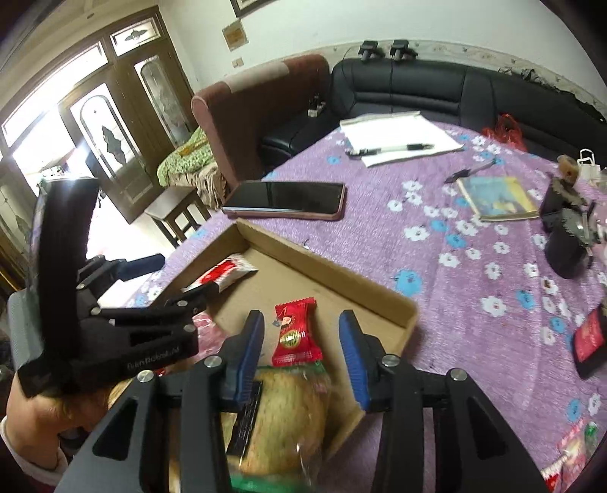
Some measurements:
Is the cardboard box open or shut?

Open

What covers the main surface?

A purple floral cloth

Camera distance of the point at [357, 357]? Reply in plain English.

It's roughly 8.2 centimetres from the lens.

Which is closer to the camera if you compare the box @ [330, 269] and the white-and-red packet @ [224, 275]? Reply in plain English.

The box is closer.

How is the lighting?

Bright daylight comes in from the doorway at the left, which looks overexposed.

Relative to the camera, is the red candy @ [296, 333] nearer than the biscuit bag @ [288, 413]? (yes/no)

No.

